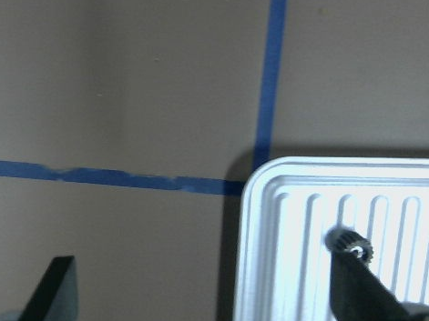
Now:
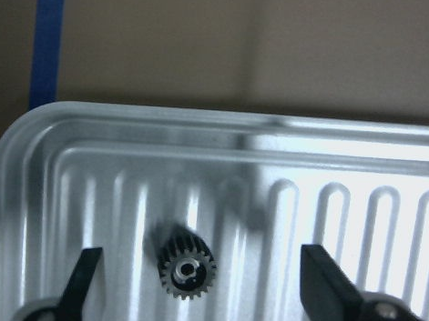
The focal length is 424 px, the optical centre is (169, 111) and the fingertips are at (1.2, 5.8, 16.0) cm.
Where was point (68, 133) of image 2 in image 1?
[286, 174]
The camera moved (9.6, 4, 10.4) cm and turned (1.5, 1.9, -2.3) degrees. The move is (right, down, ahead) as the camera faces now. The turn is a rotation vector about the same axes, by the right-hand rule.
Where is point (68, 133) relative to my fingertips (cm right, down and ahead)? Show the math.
In image 1: (286, 174)
Lens distortion: small
With the camera's turn undone = (286, 174) rotated by (-1.5, -1.9, 2.3) degrees = (269, 189)
Disparity in x = 269 - 68 = 201 px
Pixels from centre = 269 - 169 = 100 px
Depth = (focal length · move right - pixels from centre · move ahead) / disparity = (424 · 9.6 - 100 · 10.4) / 201 = (4070.4 - 1040) / 201 = 3030.4 / 201 = 15.1 cm
Right of the camera = (x - centre x) · depth / focal length = (68 - 169) · 15.1 / 424 = -3.6 cm
Down from the camera = (y - centre y) · depth / focal length = (133 - 111) · 15.1 / 424 = 0.8 cm
Offset = (right, down, depth) - fingertips = (-3.6, 0.8, 15.1) - (1.2, 5.8, 16.0) = (-4.8, -5.0, -0.9) cm
If I closed now, would that point be between the fingertips? no
